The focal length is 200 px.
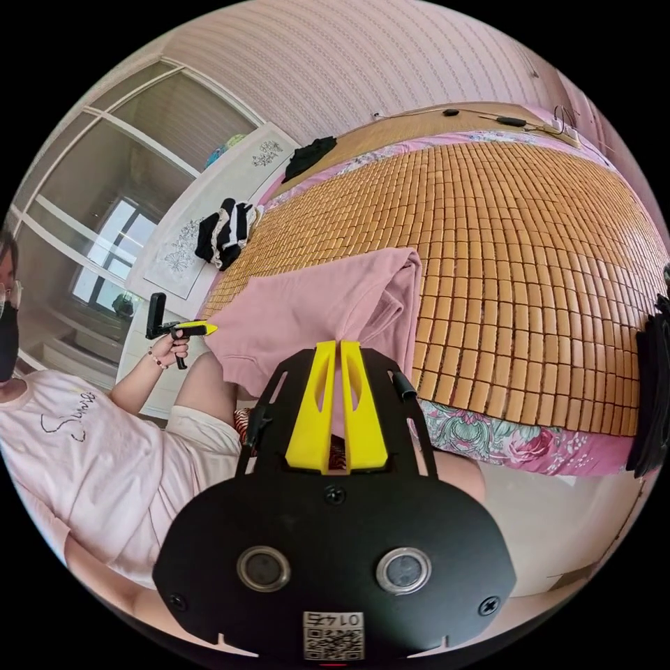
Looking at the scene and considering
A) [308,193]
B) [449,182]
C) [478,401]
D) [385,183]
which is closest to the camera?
[478,401]

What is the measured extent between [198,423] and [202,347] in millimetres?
1106

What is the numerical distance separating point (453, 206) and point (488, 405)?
410 mm

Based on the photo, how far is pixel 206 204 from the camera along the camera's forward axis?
1003 mm

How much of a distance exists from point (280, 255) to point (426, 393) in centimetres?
66.3

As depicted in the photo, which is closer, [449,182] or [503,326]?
[503,326]

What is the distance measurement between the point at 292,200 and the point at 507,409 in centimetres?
120.4

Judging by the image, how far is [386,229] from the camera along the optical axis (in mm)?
423

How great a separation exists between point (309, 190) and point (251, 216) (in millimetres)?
450

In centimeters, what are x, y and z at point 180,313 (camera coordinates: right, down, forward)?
(-106.3, -19.8, 107.8)

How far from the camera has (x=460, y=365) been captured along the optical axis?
0.793 ft

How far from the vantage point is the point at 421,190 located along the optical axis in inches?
15.88

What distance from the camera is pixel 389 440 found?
2.51 inches

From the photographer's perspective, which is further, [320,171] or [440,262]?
[320,171]

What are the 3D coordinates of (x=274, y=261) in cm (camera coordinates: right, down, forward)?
(-23.5, -30.5, 68.4)

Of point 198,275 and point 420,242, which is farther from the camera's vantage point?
point 198,275

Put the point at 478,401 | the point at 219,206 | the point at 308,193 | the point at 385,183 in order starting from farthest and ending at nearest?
the point at 219,206
the point at 308,193
the point at 385,183
the point at 478,401

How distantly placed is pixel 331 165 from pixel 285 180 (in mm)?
588

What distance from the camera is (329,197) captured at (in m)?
0.668

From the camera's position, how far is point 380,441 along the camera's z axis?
0.064m

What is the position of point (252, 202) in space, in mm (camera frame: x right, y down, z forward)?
(-663, -1107, 1238)

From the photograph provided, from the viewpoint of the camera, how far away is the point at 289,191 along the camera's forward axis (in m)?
1.024

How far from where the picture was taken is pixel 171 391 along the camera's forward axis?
115.6 centimetres
